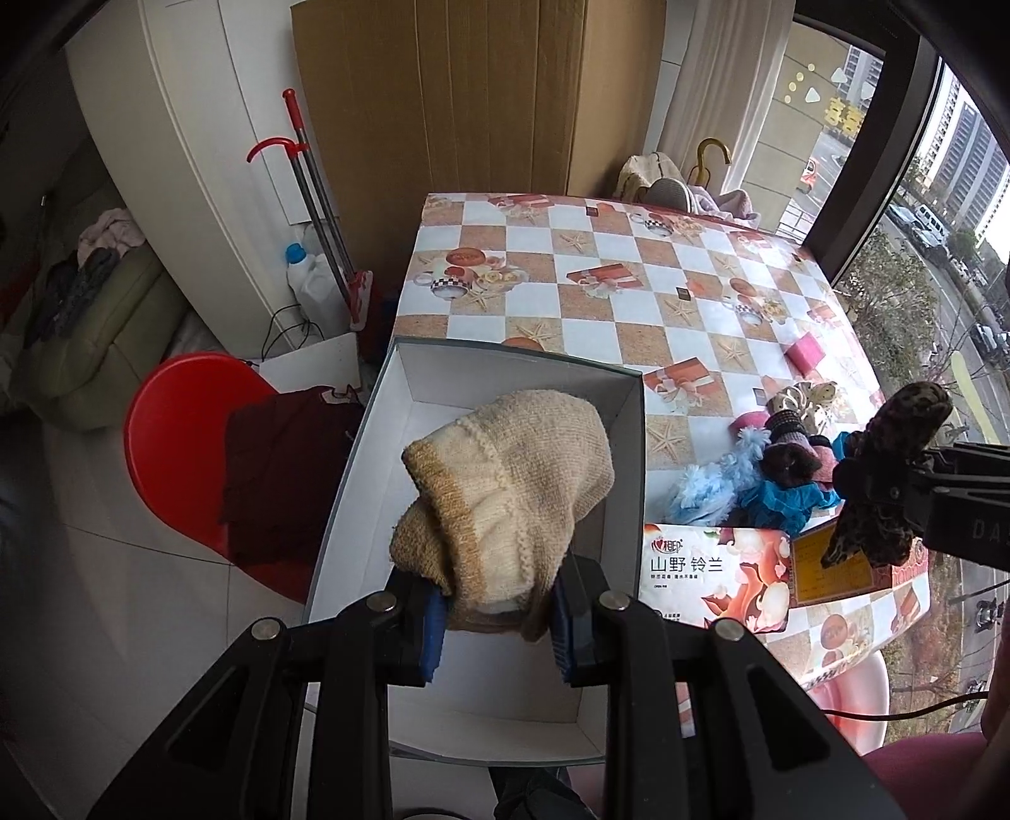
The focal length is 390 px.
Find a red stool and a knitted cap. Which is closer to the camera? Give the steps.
Red stool: pixel (177, 417), depth ≈ 46.4 cm
Knitted cap: pixel (506, 479), depth ≈ 9.3 cm
Comparison: 9.3 < 46.4
Closer to the camera: knitted cap
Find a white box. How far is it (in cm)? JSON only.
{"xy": [496, 704], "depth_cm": 25.9}
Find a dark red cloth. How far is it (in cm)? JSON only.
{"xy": [285, 445], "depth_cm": 60.5}
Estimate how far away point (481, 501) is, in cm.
8.8
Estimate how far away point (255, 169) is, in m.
0.711
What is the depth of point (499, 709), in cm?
25.7
